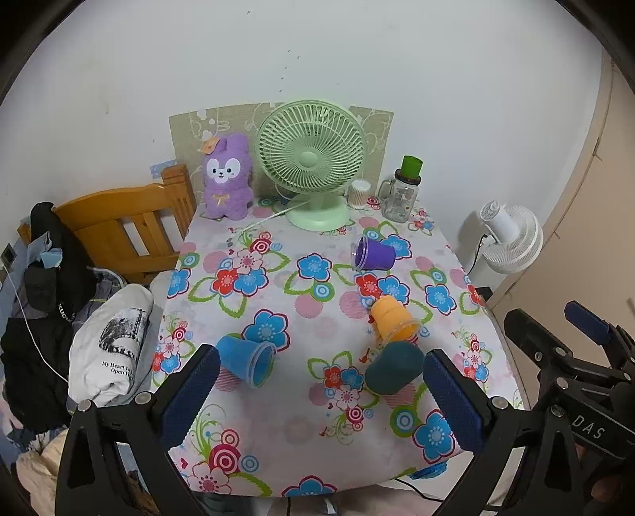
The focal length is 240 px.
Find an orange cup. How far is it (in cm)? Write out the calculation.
Pixel: (393, 318)
Endpoints: (379, 333), (405, 307)
Span in pixels = √((405 − 379)² + (333 − 307)²) = 37 px
Actual span ≈ 6.3 cm
Depth = focal length × actual span ÷ span in pixels = 240 × 6.3 ÷ 37 = 40.9 cm
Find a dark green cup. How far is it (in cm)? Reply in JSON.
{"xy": [393, 372], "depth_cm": 29.2}
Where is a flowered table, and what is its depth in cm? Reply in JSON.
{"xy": [278, 468], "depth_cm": 27.2}
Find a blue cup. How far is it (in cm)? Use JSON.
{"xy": [247, 357], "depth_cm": 31.6}
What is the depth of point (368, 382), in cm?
35.6
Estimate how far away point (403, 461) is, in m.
0.28
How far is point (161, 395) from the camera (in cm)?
6.9
